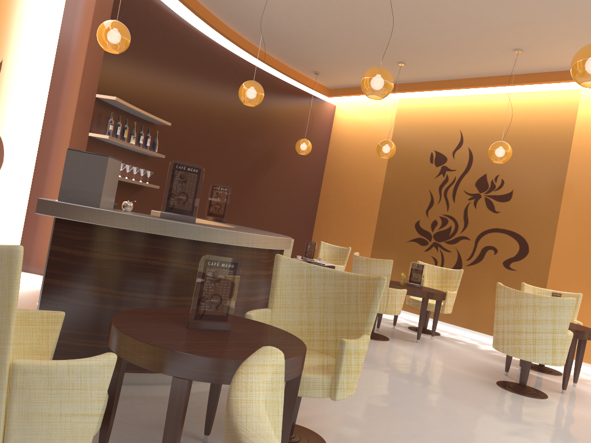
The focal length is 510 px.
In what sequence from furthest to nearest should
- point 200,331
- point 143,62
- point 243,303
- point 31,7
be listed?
1. point 143,62
2. point 31,7
3. point 243,303
4. point 200,331

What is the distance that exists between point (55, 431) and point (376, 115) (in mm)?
8957

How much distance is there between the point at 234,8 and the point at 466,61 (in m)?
3.39

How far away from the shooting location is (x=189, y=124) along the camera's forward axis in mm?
7698

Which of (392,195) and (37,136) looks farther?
(392,195)

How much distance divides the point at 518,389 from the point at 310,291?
3016 millimetres

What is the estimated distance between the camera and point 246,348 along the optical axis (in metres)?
2.11

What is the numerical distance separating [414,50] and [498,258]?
3.37 metres

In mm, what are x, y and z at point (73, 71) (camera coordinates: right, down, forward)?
(-2870, -1932, 6602)

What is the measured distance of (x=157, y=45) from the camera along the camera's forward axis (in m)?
6.78

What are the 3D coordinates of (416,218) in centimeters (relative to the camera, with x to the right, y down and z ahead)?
(211, -5, 891)

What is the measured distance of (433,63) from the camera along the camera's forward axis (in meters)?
7.73

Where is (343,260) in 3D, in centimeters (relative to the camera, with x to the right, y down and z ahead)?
(86, 69, 908)

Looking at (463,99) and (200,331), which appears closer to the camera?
(200,331)

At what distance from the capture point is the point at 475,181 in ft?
27.1

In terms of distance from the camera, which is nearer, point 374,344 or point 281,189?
point 374,344

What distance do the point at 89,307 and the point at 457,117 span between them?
23.4 ft

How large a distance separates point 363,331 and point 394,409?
120cm

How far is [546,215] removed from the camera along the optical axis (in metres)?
7.44

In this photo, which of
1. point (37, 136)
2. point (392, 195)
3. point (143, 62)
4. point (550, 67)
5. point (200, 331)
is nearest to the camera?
point (200, 331)

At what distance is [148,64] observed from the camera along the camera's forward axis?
6669 mm

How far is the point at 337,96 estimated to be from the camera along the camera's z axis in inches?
394

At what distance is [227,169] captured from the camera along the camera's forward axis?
28.2 ft
